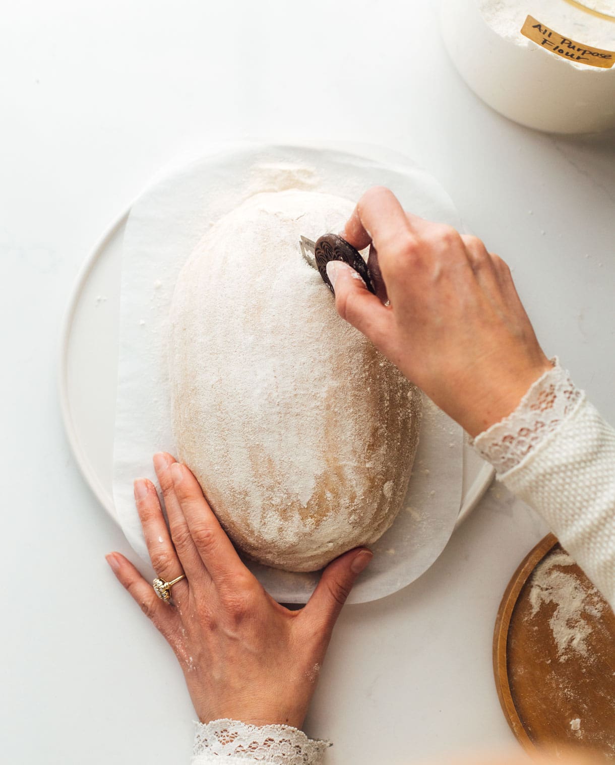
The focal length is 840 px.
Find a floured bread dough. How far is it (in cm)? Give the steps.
Location: (285, 392)
Edges: (239, 209), (325, 564)
Apparent span = sqrt((325 - 239)^2 + (564 - 209)^2) = 365 px
True span ≈ 21.9 cm
Distance from the camera = focal length * true span / apparent span = 840 * 21.9 / 365 = 50.4 cm
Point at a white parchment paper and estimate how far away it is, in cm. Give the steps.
Location: (147, 323)
Edges: (186, 163), (381, 595)
Apparent span = sqrt((381 - 186)^2 + (595 - 163)^2) = 474 px
True span ≈ 31.6 cm
Distance from the camera = focal length * true span / apparent span = 840 * 31.6 / 474 = 56.0 cm
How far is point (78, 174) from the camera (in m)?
0.580
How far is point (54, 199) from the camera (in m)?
0.580
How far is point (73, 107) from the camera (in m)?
0.583
